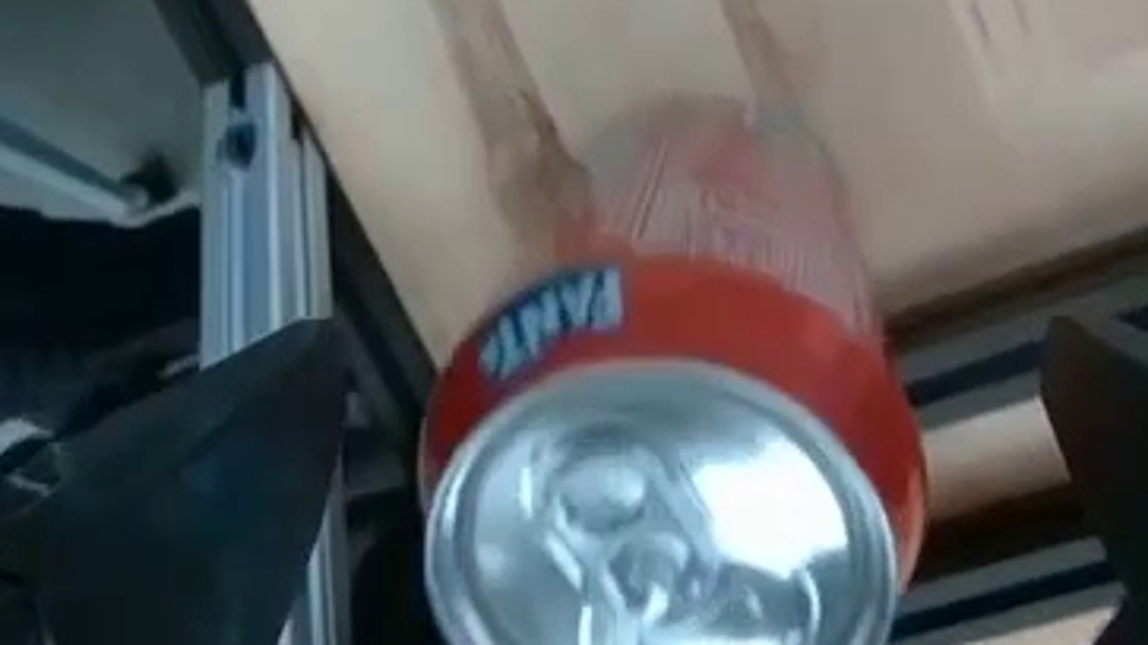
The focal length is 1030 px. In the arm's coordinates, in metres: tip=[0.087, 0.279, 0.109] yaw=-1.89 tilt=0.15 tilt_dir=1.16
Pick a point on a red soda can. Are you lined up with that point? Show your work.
Red soda can: pixel (675, 456)
Going straight down, the gripper lands at: (732, 334)
Gap right in the image ≈ -0.005 m
Gap up in the image ≈ -0.012 m
Image right, in the arm's axes = (cos(yaw), sin(yaw)) = (cos(-1.89), sin(-1.89)) = (-0.314, -0.949)
Image up, in the arm's axes = (-sin(yaw), cos(yaw)) = (0.949, -0.314)
Move = gap right × image right + gap up × image up = -0.005 × (-0.314, -0.949) + (-0.012) × (0.949, -0.314) = (-0.010, 0.009) m
Goal = tip + move = (0.087, 0.279) + (-0.010, 0.009) = (0.077, 0.288) m
Distance to move = √((-0.010)² + 0.009²) = 0.013 m
Lined up (within 0.02 m)? 0.013 < 0.02, so yes
